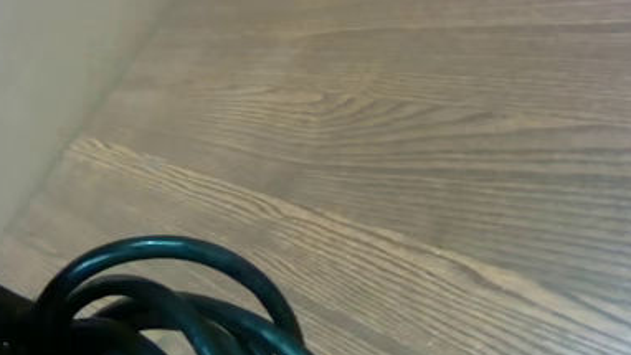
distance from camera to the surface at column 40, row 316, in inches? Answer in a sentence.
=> Seen from the camera, the surface at column 40, row 316 lies at a depth of 5.0 in.
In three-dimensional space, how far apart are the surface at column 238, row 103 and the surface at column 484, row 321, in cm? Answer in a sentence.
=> The surface at column 238, row 103 and the surface at column 484, row 321 are 40.0 cm apart.
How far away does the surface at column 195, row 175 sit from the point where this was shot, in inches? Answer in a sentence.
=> Along the camera's viewing axis, the surface at column 195, row 175 is 23.5 in out.
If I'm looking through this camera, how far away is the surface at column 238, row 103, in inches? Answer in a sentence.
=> The camera is separated from the surface at column 238, row 103 by 25.0 in.
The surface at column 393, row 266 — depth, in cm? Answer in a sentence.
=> The estimated depth of the surface at column 393, row 266 from the camera is 39.2 cm.
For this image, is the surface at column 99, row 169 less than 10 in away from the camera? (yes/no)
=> No.
